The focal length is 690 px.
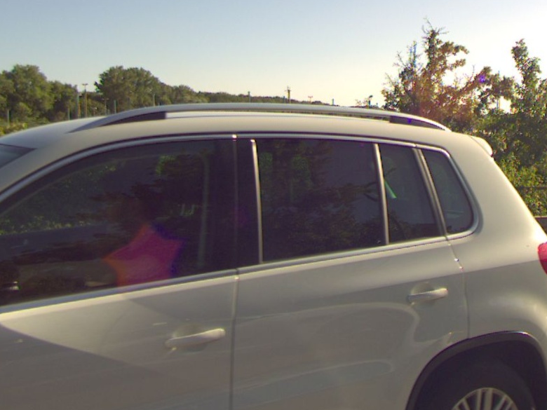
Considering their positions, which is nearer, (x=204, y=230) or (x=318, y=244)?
(x=204, y=230)

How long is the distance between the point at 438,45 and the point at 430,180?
13.8 metres

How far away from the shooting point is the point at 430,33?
53.4ft

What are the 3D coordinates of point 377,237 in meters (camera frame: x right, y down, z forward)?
(0.46, 0.13, 2.98)

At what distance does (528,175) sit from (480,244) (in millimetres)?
484

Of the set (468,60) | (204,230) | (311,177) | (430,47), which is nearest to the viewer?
(204,230)

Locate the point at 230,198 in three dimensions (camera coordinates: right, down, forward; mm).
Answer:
(-145, -23, 2494)

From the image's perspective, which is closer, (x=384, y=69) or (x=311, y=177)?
(x=311, y=177)

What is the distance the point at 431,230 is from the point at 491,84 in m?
13.4

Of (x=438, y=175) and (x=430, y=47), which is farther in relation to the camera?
(x=430, y=47)

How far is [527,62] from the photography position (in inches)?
724

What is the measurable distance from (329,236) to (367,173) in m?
0.40

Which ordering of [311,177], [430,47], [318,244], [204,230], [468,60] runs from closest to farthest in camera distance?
[204,230]
[311,177]
[318,244]
[468,60]
[430,47]

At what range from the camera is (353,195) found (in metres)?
2.97

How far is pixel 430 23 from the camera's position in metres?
16.3

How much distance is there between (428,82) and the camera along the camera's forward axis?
14.9m

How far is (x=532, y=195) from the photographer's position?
3.04 metres

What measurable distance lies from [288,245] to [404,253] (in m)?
0.48

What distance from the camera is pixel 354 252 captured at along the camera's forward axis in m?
2.64

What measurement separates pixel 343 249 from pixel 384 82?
1439 centimetres

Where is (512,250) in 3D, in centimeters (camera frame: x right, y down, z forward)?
(103, 19, 289)

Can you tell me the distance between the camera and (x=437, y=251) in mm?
2824

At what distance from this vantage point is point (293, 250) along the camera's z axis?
2700 mm
